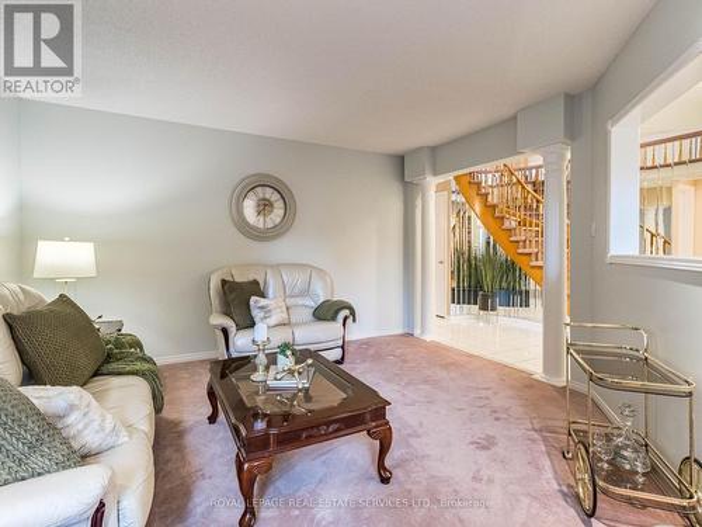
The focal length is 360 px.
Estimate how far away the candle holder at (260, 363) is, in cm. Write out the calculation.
Edge pixels: (263, 340), (258, 382)
Real size: about 25.5 cm
Size in pixels = sqrt((263 - 258)^2 + (382 - 340)^2) = 42 px
Depth = focal length * real size / size in pixels = 360 * 25.5 / 42 = 218.6 cm
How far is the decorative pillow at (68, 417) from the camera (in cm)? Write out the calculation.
Edge pixels: (18, 388), (128, 439)
Real size: about 41.5 cm
Size in pixels = sqrt((128 - 18)^2 + (439 - 388)^2) = 121 px
Depth = focal length * real size / size in pixels = 360 * 41.5 / 121 = 123.5 cm
